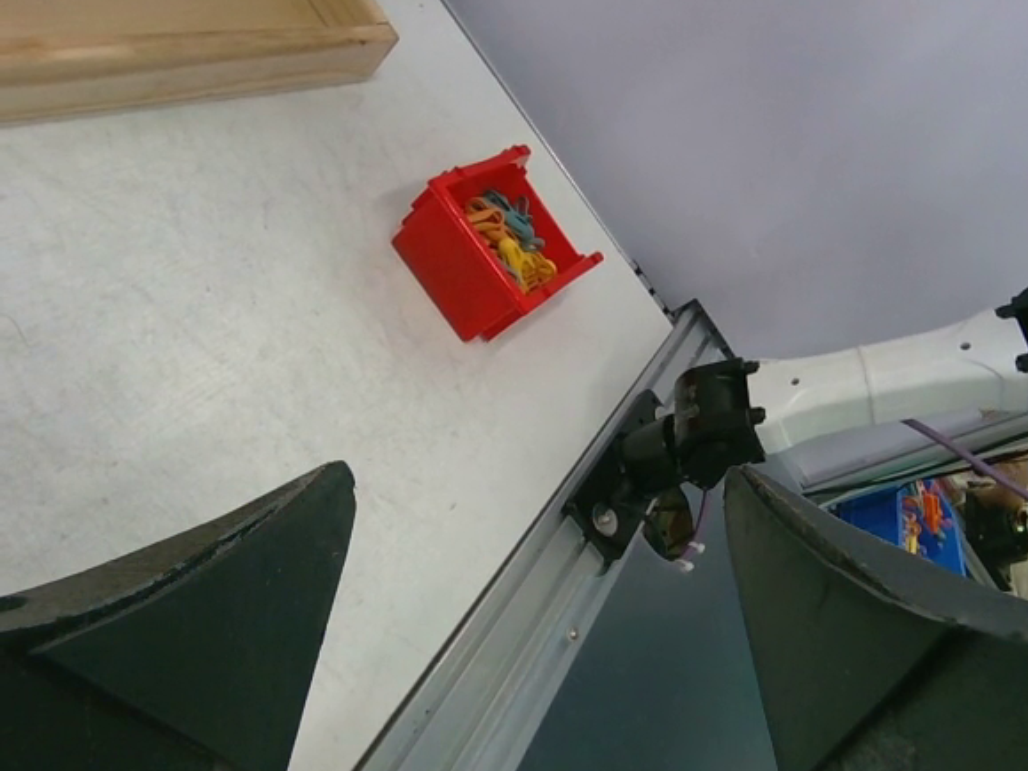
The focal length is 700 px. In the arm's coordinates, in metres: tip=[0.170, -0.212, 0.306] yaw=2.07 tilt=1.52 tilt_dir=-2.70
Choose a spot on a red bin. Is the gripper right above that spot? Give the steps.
Red bin: pixel (474, 292)
Going straight down, the gripper lands at: (132, 685)
Gap right in the picture ≈ 0.130 m
Gap up in the picture ≈ 0.298 m
Picture right, in the arm's axes = (cos(yaw), sin(yaw)) = (cos(2.07), sin(2.07)) = (-0.479, 0.878)
Picture up, in the arm's axes = (-sin(yaw), cos(yaw)) = (-0.878, -0.479)
Move = gap right × picture right + gap up × picture up = 0.130 × (-0.479, 0.878) + 0.298 × (-0.878, -0.479) = (-0.324, -0.029) m
Goal = tip + move = (0.170, -0.212) + (-0.324, -0.029) = (-0.154, -0.241) m
Length of the move = √((-0.324)² + (-0.029)²) = 0.325 m
Lined up (within 0.02 m)? 0.325 ≥ 0.02, so no
